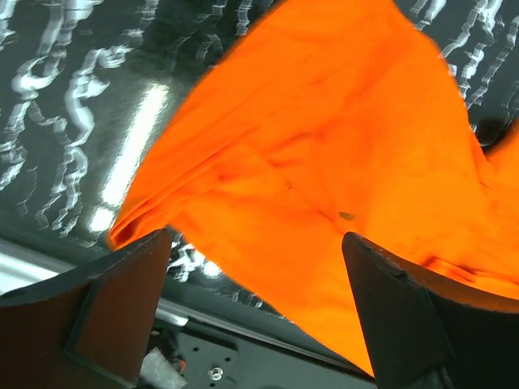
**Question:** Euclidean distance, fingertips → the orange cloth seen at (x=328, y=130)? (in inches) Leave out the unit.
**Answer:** 7.8

